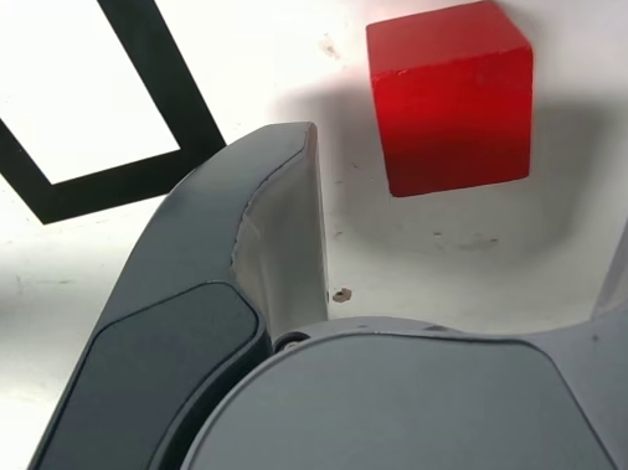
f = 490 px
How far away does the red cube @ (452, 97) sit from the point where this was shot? Roughly 12.3 centimetres.
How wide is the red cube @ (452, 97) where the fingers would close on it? Maybe 3.9 centimetres.
